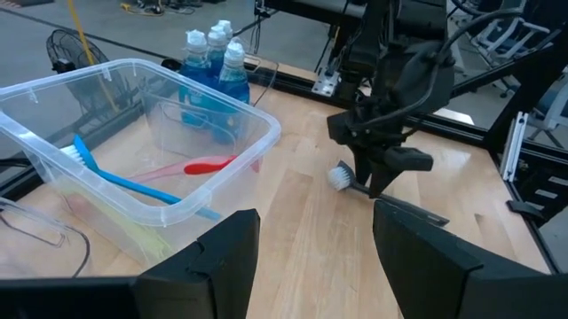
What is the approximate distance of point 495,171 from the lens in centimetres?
60.2

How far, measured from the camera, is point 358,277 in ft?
1.174

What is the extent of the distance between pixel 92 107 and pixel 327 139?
401 millimetres

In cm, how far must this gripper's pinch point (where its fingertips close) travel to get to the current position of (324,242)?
29.8

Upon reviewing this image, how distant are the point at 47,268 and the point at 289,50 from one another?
317.3cm

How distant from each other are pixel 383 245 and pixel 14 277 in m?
0.380

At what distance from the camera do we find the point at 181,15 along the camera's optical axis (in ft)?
12.432

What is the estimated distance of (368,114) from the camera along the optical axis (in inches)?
14.98

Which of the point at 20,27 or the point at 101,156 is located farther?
the point at 20,27

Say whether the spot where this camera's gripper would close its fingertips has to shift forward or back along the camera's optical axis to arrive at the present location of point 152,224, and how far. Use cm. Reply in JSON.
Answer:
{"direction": "forward", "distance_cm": 9.5}

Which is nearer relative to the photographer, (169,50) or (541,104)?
(541,104)

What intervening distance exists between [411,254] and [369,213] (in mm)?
386

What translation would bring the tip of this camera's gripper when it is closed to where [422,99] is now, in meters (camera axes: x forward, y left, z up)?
(0.201, -0.138, 0.088)

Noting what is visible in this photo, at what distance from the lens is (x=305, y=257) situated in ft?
1.206

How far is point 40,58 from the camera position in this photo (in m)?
2.366

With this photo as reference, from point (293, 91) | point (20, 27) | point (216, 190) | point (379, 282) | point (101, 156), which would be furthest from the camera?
point (20, 27)

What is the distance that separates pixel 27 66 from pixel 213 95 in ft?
9.113

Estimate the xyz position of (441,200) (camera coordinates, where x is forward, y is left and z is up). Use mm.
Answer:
(499, -271, -67)

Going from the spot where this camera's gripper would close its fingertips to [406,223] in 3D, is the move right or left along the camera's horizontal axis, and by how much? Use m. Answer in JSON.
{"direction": "right", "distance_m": 0.025}

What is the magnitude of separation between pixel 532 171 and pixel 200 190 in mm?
781

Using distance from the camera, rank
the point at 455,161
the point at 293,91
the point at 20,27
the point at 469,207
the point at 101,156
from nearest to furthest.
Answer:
1. the point at 101,156
2. the point at 469,207
3. the point at 455,161
4. the point at 293,91
5. the point at 20,27

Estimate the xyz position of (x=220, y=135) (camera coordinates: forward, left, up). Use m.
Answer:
(0.397, 0.091, 0.038)

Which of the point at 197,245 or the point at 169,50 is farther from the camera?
the point at 169,50

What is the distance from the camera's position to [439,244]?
0.070 m

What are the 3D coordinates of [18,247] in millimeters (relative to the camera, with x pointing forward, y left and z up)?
(316, 298, -95)

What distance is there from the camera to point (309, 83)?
2.446ft

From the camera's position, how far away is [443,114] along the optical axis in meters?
0.756
